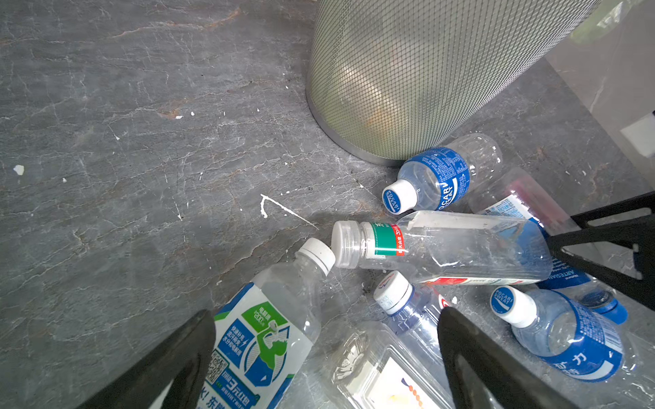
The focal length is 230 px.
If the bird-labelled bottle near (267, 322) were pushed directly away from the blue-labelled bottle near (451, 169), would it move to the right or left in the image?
left

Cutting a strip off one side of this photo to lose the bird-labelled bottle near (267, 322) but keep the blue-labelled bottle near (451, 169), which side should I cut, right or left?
left

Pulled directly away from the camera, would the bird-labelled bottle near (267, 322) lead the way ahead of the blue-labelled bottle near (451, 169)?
no

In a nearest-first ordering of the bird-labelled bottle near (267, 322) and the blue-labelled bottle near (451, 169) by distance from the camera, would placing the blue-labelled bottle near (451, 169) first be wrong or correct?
wrong

